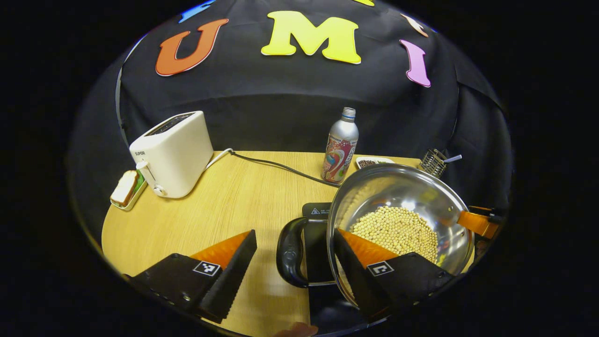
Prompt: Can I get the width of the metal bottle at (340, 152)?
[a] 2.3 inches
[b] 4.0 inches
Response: [a] 2.3 inches

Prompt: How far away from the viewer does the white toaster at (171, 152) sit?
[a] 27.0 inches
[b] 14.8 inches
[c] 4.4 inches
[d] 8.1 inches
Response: [d] 8.1 inches

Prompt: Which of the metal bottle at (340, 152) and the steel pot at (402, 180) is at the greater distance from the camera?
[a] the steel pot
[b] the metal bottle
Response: [b] the metal bottle

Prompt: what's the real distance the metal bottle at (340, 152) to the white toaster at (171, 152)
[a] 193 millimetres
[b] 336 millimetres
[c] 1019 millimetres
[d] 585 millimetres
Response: [b] 336 millimetres

